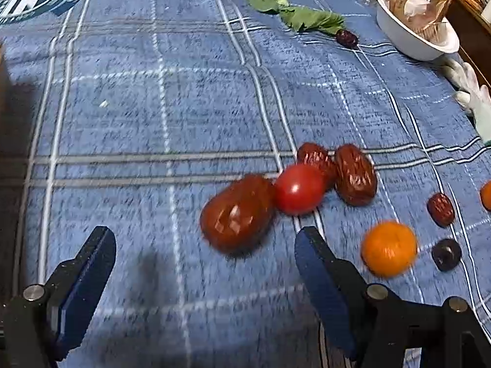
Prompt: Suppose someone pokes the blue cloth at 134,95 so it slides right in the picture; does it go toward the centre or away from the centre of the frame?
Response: toward the centre

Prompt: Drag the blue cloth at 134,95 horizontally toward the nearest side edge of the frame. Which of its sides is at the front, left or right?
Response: left

